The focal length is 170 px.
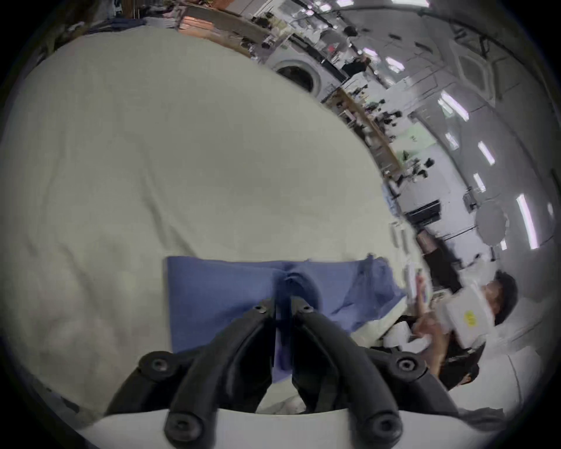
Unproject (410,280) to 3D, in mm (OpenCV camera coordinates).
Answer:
(598, 257, 592)

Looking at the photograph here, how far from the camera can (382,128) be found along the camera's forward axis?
1767mm

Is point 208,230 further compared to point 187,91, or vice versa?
point 187,91

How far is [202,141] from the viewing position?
0.197m

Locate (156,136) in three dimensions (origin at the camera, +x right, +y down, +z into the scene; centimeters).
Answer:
(-15.7, -11.2, 15.2)

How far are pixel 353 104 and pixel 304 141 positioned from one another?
49.71 inches

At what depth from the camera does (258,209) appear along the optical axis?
0.215 meters

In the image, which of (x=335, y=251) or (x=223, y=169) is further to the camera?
(x=335, y=251)

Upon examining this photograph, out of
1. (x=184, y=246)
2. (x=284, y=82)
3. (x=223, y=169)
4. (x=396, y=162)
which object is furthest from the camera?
(x=396, y=162)

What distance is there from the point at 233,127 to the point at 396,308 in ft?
2.209

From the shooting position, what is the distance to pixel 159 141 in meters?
0.154

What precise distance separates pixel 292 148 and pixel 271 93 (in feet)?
0.893

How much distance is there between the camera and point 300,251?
23.4 cm

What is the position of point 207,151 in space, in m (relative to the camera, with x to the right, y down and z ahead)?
(-0.099, -0.098, 0.195)

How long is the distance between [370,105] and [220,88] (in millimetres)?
5865

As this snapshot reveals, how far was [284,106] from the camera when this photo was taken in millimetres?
421

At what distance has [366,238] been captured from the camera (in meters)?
0.404

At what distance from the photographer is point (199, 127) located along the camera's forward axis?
0.200 meters

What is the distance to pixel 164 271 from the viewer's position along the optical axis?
0.122 meters

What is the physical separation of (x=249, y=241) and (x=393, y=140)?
5.056 m

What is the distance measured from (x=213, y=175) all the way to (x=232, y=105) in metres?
0.190

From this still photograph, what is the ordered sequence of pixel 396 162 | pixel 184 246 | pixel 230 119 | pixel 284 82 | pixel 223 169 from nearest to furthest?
pixel 184 246, pixel 223 169, pixel 230 119, pixel 284 82, pixel 396 162
